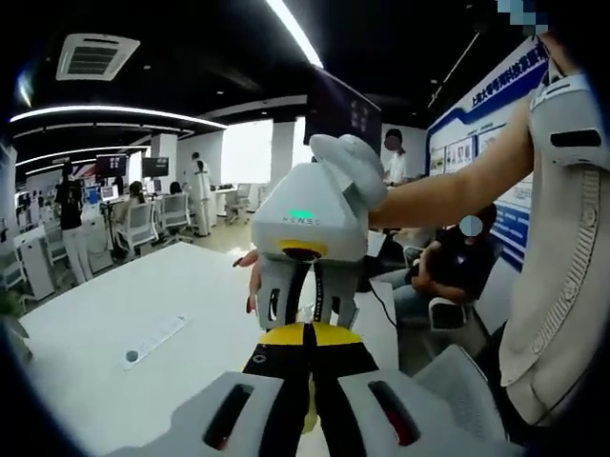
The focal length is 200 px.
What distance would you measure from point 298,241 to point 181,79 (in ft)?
13.22

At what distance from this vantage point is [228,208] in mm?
4346

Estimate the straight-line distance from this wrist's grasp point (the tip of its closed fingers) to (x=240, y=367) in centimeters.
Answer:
38.4

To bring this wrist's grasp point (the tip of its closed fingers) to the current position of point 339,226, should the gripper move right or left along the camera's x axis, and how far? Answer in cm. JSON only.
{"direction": "right", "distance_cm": 1.7}

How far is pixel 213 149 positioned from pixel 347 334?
249.07 inches

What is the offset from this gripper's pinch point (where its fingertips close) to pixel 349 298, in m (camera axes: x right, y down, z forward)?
(0.035, 0.006, 0.031)

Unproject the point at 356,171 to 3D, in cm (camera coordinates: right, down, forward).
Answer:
(2.7, -3.2, 10.8)

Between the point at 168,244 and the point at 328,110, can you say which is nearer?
the point at 328,110

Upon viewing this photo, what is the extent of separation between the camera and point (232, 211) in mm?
4393

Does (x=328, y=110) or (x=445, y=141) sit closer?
(x=328, y=110)

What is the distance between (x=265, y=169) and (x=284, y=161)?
1.831 feet

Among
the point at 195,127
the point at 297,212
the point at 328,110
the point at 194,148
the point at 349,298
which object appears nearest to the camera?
the point at 297,212

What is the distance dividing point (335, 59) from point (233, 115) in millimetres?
3407

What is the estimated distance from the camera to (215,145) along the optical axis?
5.14 meters

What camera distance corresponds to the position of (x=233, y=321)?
1.678 ft

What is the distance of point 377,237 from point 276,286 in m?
0.97

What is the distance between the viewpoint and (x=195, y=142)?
5.26 meters

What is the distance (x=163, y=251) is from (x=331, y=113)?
1096mm

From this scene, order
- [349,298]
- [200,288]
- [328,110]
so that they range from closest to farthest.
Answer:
1. [349,298]
2. [200,288]
3. [328,110]

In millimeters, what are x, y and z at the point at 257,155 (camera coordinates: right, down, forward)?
(-1355, -1930, 4939)

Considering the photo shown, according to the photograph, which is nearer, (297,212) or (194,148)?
(297,212)

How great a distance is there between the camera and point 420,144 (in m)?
3.75

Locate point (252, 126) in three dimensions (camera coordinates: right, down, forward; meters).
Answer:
(-1.552, -2.789, 4.804)

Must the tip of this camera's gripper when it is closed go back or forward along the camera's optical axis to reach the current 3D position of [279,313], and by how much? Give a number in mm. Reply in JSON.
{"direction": "forward", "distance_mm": 27}

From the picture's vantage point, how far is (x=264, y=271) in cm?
15.3

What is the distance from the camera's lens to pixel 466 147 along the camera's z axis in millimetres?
1890

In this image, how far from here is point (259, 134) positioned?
4.82 meters
